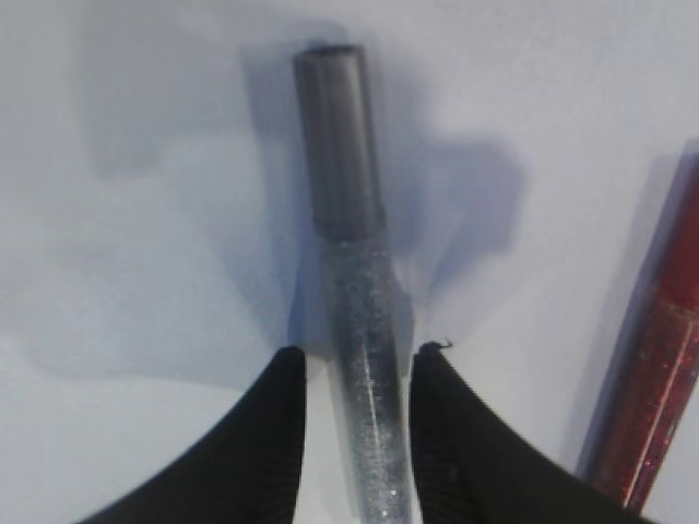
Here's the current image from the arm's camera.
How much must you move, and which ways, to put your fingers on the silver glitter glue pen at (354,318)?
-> left: 1 millimetre / up: 17 millimetres / back: 0 millimetres
